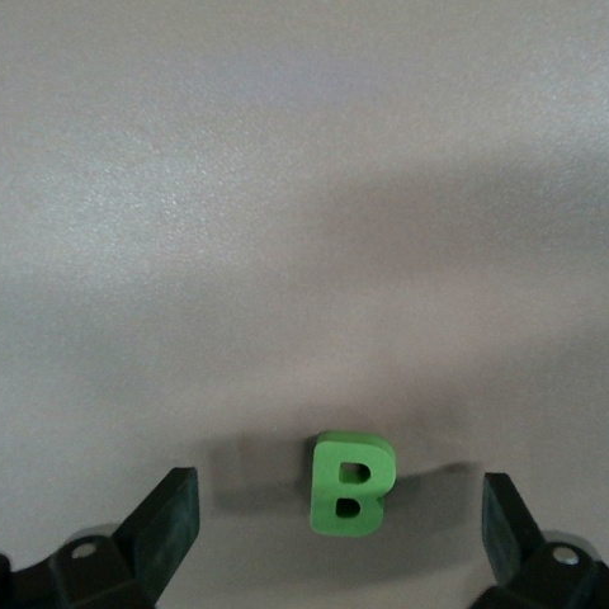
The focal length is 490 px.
> Which direction, up or down in its own view, must the hand go to point right at the green letter?
up
> L/R offset to the green letter from the tips? Give it in metres. Number only. Use signs: + is left.
-0.005
